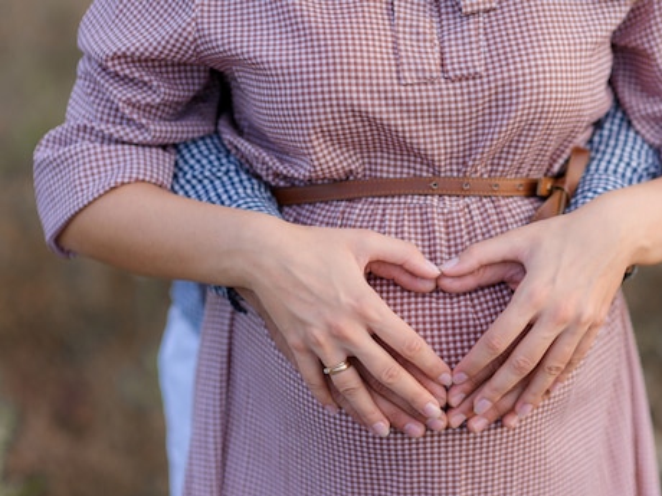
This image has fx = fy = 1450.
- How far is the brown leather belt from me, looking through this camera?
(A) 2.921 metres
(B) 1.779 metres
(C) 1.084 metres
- (C)
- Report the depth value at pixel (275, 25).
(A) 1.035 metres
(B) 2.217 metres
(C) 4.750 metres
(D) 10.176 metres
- (A)
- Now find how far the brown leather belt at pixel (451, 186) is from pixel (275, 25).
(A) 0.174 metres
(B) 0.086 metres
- (A)
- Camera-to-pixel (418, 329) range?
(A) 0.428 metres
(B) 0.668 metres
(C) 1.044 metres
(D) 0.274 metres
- (C)
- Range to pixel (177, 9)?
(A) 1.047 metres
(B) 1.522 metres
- (A)
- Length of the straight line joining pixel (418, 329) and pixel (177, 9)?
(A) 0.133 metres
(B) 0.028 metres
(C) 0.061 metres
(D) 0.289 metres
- (D)
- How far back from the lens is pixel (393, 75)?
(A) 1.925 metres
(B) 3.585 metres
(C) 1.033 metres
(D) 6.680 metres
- (C)
